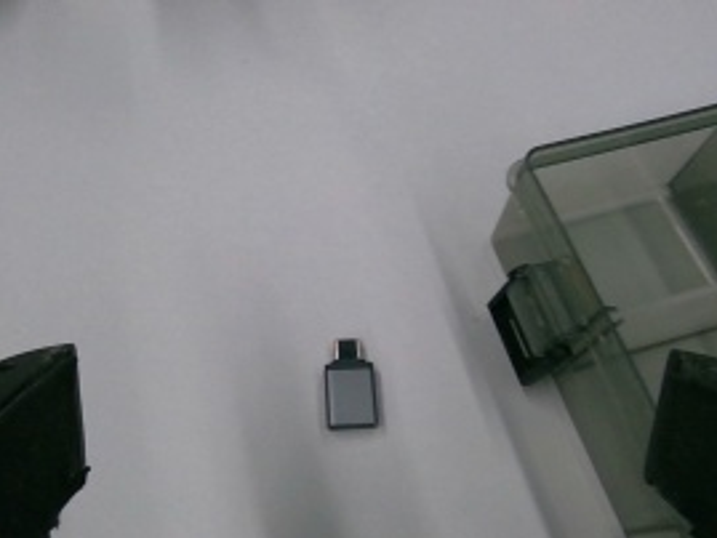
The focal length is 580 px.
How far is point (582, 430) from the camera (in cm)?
16.1
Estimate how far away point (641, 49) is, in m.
0.220
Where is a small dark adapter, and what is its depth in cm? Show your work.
Position in the image: (350, 384)
Edges: (351, 339), (351, 427)
Size in pixels = 427 − 339 = 88 px
Actual size ≈ 2.6 cm
Distance from the camera = focal length × actual size / size in pixels = 580 × 2.6 / 88 = 17.1 cm
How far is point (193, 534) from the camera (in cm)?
15.8
